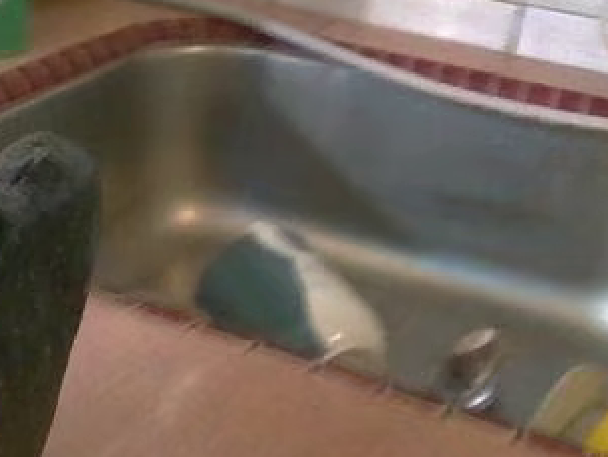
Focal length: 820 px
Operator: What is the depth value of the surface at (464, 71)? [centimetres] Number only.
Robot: 52.8
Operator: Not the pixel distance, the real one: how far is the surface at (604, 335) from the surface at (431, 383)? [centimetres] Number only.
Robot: 12.1
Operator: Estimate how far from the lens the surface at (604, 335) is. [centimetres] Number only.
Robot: 52.1
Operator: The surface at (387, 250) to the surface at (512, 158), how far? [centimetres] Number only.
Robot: 10.9
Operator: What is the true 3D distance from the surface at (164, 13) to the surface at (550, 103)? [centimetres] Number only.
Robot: 26.8
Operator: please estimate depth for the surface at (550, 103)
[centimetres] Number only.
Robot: 50.8
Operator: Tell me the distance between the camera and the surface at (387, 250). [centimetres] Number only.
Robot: 56.7
